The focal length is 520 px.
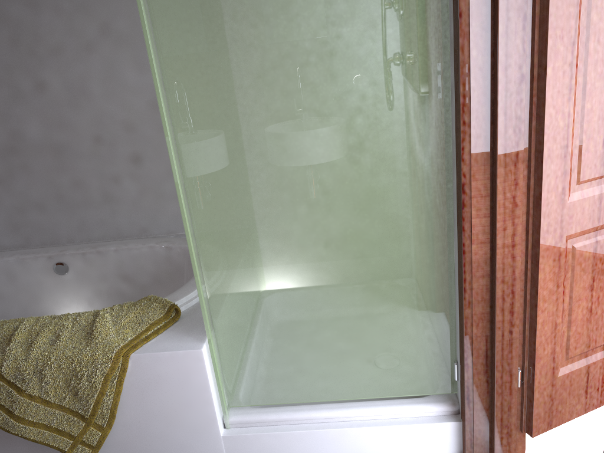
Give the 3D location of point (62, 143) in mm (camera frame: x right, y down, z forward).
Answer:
(-1121, -390, 2446)

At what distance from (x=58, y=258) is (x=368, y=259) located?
163 centimetres

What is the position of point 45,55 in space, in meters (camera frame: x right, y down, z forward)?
(-1.14, -0.75, 2.31)

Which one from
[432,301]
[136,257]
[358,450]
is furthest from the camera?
[136,257]

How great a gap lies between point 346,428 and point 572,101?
113cm

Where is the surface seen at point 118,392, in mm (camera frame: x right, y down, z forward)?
(-563, 511, 1609)

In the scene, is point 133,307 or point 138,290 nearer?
point 133,307

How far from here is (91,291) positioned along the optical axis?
8.13ft

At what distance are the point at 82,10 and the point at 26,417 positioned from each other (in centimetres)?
164

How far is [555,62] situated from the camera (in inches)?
45.5

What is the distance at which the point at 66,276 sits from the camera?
8.08 feet

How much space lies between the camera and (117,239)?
260cm

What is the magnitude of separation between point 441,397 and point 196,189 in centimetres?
100

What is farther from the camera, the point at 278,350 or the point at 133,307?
the point at 133,307

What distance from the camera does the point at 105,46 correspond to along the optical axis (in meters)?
2.28

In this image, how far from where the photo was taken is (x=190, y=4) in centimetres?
129

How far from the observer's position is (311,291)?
5.06 ft

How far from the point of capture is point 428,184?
1.41m

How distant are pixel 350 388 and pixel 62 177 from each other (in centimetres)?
172

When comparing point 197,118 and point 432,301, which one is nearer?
point 197,118

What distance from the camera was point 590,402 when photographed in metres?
1.56

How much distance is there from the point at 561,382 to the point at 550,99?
807mm

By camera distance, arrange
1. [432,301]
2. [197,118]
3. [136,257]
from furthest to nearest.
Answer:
[136,257] > [432,301] > [197,118]
